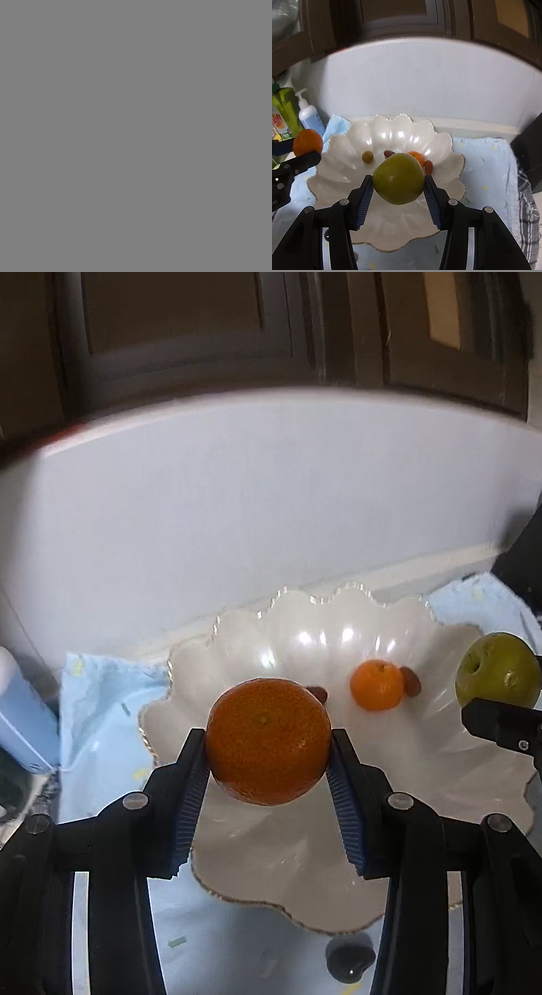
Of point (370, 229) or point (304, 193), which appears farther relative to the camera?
point (304, 193)

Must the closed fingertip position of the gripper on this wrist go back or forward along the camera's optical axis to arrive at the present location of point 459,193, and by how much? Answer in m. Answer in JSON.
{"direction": "forward", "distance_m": 0.031}

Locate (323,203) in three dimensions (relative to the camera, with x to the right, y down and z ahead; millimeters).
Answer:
(-137, 112, 157)

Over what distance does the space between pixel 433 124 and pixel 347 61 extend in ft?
0.86

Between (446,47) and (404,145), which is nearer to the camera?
(446,47)

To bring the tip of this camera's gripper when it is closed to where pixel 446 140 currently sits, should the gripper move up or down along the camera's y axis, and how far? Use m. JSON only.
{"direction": "up", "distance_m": 0.033}

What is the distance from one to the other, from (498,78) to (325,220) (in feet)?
1.18

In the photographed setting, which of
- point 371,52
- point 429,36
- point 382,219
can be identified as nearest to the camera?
point 382,219

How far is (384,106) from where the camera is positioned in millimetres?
313

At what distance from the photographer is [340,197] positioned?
0.20m

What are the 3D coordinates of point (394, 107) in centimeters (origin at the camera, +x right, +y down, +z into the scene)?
(-3.2, -6.8, 31.4)

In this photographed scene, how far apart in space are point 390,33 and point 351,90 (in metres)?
0.21

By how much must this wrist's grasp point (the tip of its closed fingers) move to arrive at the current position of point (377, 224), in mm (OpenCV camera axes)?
(-39, 100, 41)

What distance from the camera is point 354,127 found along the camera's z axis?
0.960 feet

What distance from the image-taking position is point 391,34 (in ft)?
0.94

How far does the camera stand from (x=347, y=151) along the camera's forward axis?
0.28 meters

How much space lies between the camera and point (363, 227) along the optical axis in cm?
15.1

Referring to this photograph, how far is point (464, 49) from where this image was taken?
0.645 ft

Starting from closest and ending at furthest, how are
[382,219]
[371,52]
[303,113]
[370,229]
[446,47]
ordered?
[370,229]
[382,219]
[446,47]
[371,52]
[303,113]

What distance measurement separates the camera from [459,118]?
0.31 m

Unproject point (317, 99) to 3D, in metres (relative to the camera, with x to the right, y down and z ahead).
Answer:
(-0.266, -0.114, 0.309)

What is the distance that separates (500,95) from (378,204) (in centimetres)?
36.7

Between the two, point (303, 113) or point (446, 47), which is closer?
point (446, 47)

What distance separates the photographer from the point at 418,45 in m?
0.21

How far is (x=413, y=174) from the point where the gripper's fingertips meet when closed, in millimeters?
35

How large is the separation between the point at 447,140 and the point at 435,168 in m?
0.06

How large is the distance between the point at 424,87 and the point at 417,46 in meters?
0.10
